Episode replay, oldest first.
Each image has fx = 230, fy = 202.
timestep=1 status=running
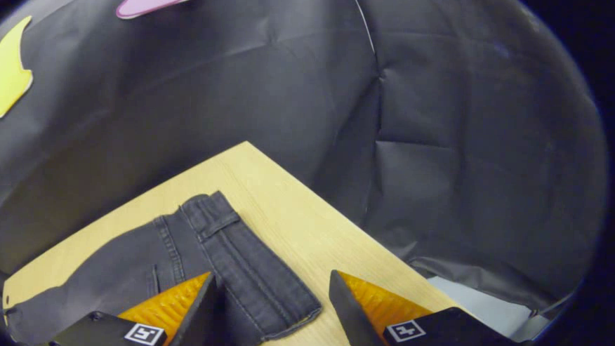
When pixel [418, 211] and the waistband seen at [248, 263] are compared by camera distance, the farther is pixel [418, 211].
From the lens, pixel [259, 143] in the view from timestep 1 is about 18.7 inches away.
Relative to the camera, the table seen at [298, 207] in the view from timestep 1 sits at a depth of 9.0 inches.
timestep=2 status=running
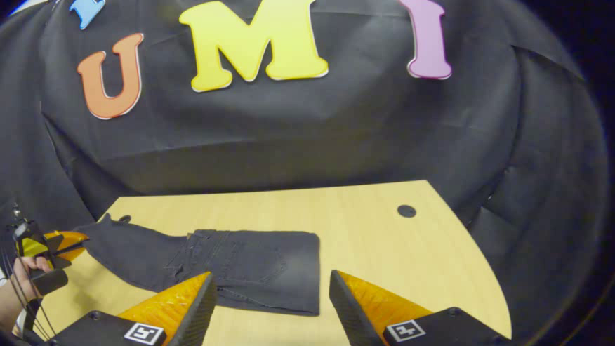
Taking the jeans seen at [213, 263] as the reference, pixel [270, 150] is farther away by 8.5 inches.
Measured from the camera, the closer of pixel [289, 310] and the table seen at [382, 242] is pixel [289, 310].
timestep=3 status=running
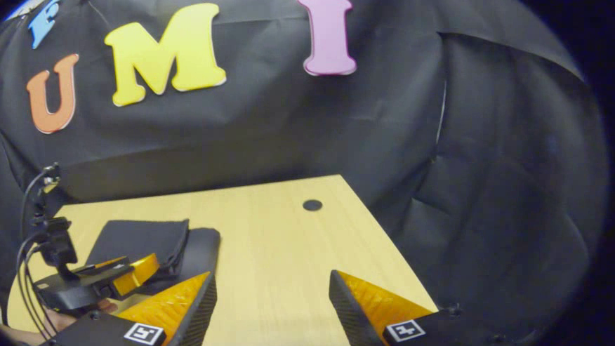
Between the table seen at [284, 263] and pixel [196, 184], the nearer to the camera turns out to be the table seen at [284, 263].
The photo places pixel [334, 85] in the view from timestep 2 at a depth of 20.4 inches.
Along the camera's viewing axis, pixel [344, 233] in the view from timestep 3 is 19.9 inches out.
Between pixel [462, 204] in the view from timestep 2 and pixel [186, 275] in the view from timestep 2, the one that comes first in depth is pixel [186, 275] in the view from timestep 2.
